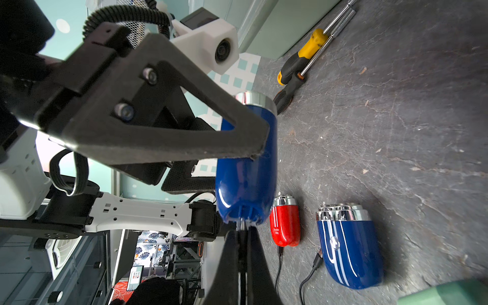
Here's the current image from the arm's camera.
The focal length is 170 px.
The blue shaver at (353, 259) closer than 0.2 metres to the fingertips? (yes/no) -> yes
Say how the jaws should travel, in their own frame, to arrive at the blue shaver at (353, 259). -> right by 10.4 centimetres; down by 6.9 centimetres; forward by 3.6 centimetres
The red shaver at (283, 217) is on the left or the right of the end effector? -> right
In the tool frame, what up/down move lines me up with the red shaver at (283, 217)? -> down by 11.8 centimetres
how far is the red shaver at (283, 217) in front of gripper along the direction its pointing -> 12.7 centimetres
